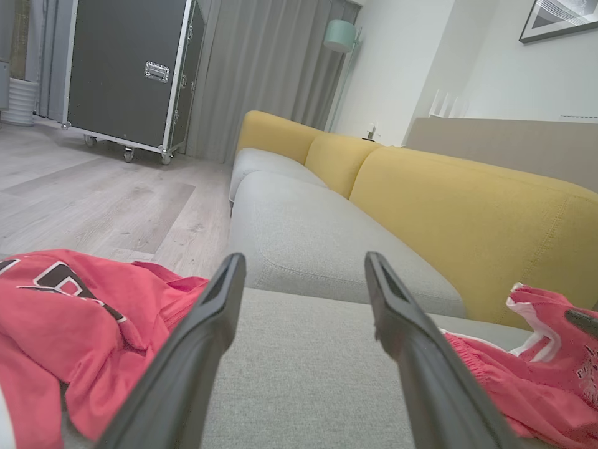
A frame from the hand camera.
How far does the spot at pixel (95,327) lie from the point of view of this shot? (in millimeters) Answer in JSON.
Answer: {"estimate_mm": 214}
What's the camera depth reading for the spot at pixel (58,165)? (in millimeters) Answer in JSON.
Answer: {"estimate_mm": 1809}
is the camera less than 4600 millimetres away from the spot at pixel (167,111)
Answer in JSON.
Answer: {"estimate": true}
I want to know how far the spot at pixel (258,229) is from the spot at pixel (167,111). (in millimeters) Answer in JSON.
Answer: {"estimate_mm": 1940}
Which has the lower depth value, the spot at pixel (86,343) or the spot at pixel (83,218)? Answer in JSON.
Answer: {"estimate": "spot at pixel (86,343)"}
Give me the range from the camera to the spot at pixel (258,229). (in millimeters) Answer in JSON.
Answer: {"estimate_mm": 768}
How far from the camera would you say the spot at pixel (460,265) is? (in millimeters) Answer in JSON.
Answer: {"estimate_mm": 843}
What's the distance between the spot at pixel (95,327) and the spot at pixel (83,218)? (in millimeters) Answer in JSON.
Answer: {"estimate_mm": 1305}
